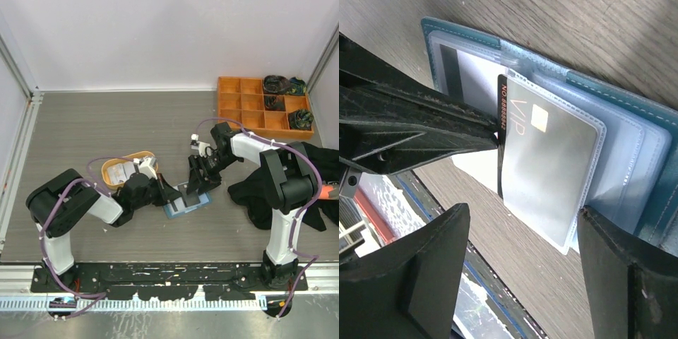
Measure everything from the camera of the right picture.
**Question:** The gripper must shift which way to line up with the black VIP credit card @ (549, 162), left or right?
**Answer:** right

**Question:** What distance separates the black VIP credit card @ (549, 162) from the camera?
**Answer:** 143 mm

